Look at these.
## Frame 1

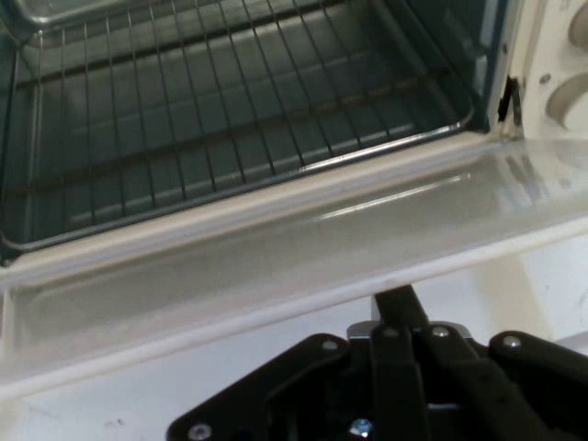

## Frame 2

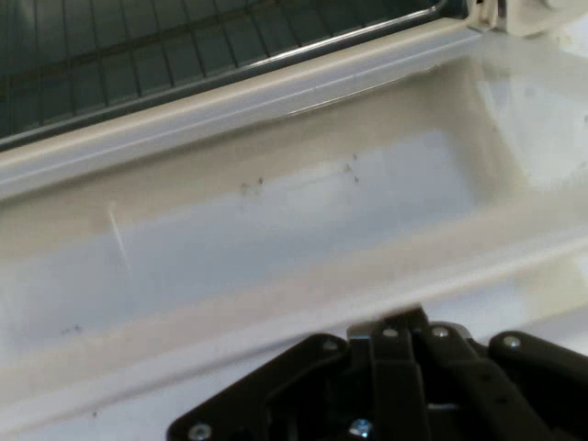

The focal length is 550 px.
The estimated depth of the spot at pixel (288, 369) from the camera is 124mm.
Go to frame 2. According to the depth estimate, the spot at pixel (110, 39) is 432mm from the camera.
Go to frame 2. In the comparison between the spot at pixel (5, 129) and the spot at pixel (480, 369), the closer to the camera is the spot at pixel (480, 369).
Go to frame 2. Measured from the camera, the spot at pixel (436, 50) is 376mm away.
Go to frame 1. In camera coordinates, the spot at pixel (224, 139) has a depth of 466mm.
